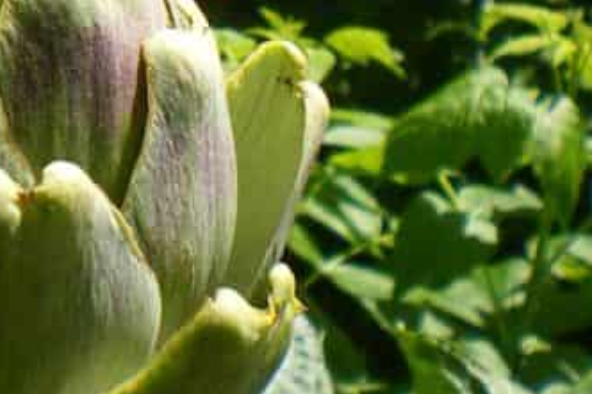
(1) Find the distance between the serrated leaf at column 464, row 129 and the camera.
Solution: about 0.632m
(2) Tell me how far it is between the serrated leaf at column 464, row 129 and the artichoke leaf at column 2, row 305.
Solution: about 0.301m
